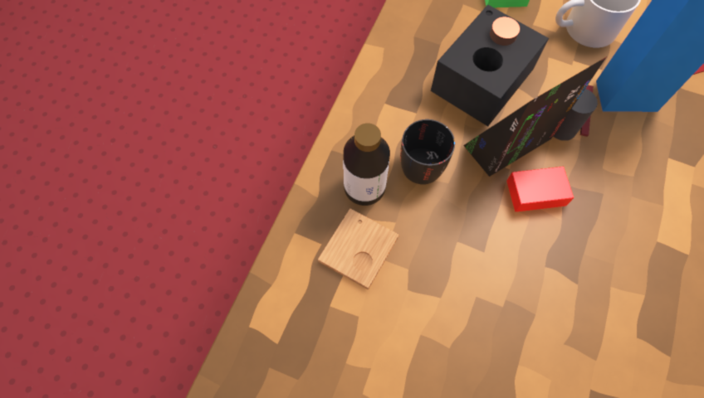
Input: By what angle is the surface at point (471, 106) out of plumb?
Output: Around 0°.
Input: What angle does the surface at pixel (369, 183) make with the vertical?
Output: Around 0°.
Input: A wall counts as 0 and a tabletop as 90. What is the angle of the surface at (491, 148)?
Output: Around 0°.
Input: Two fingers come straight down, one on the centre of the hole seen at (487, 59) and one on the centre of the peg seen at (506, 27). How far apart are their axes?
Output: Around 0.049 m.
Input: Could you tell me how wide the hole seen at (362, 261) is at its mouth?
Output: Around 0.025 m.
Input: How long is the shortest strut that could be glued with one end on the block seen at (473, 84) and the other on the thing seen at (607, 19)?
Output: Around 0.072 m.
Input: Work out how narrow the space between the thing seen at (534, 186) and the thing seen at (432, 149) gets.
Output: Around 0.084 m.
